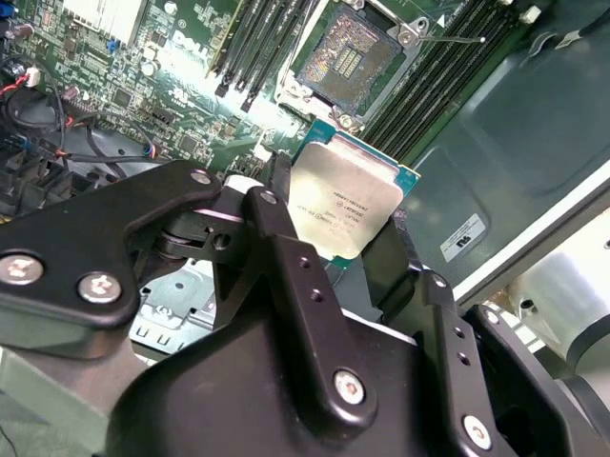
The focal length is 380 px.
<question>How far is it from the cpu near column 348, row 195 over to the spot at column 580, row 101?
Options: 34 mm | 289 mm | 70 mm | 142 mm</question>
<answer>142 mm</answer>
<question>How far is it from the spot at column 254, row 67 over to the spot at column 51, row 43?
Options: 469 mm | 145 mm | 261 mm</question>
<answer>145 mm</answer>
<question>How far is it from the spot at column 357, row 21 over to the spot at column 412, row 349?
Options: 137 mm | 81 mm | 233 mm | 48 mm</question>
<answer>233 mm</answer>
<question>How far is it from the spot at column 139, row 103 over to the spot at column 466, row 271?
Options: 261 mm | 143 mm | 78 mm | 476 mm</question>
<answer>261 mm</answer>
